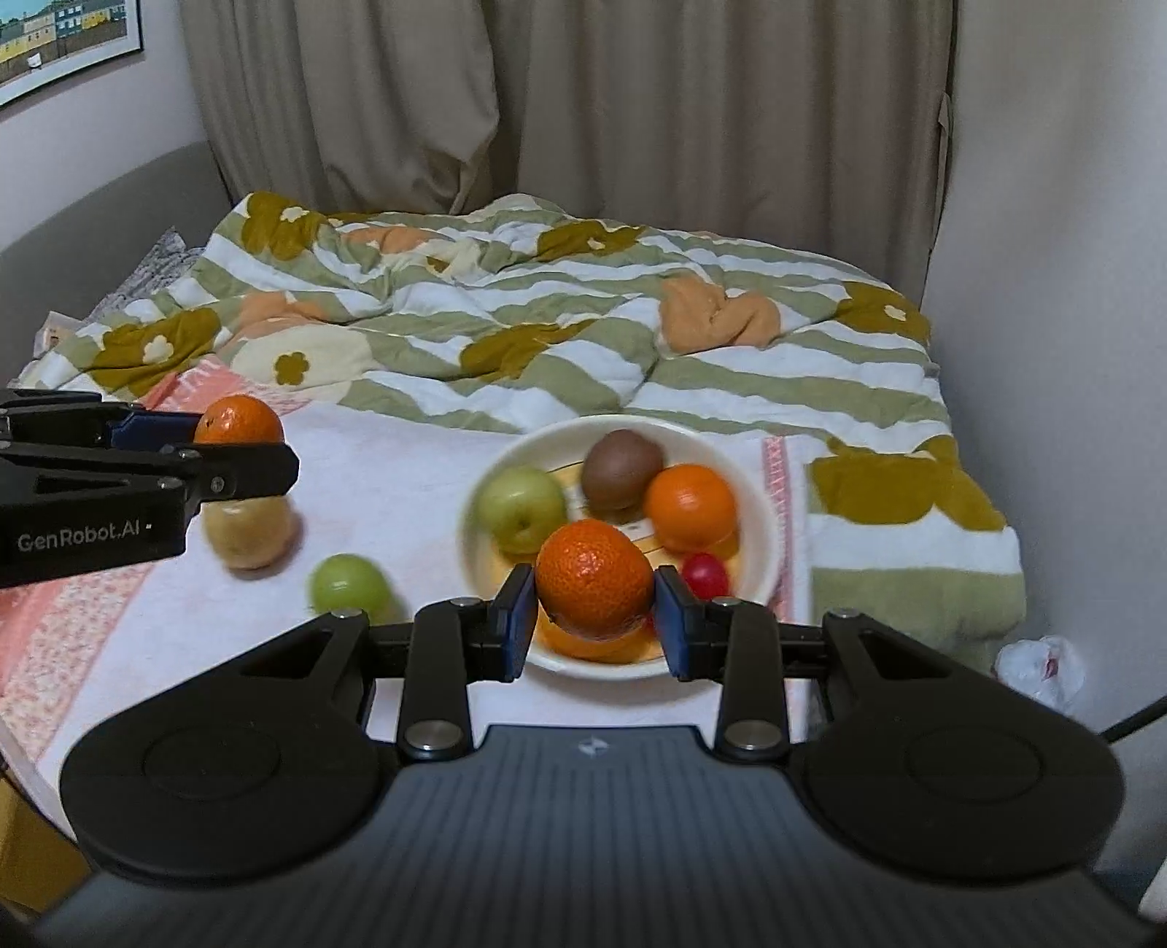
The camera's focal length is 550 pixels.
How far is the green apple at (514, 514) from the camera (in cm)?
32.4
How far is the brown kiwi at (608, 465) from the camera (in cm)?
36.4
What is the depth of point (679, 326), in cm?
84.4
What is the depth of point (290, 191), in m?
1.369
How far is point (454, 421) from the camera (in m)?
0.681
